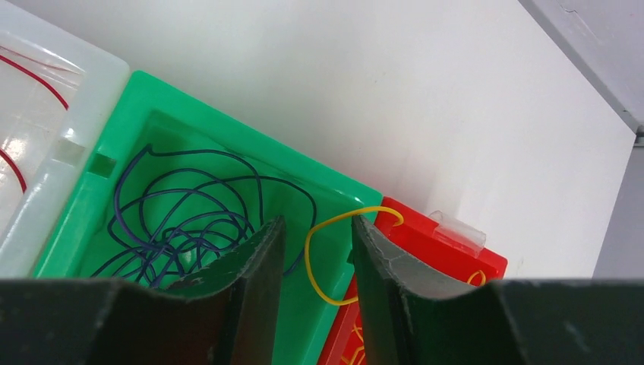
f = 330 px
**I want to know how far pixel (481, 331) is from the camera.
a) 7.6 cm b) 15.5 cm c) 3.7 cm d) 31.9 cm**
c

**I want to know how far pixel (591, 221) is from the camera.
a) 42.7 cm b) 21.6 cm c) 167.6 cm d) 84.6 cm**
a

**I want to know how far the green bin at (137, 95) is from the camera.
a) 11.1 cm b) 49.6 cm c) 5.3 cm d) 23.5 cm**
a

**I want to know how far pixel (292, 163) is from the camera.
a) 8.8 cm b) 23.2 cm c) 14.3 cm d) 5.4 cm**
c

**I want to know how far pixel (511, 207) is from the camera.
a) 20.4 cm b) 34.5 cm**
b

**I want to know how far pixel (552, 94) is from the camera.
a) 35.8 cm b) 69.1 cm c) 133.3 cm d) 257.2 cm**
a

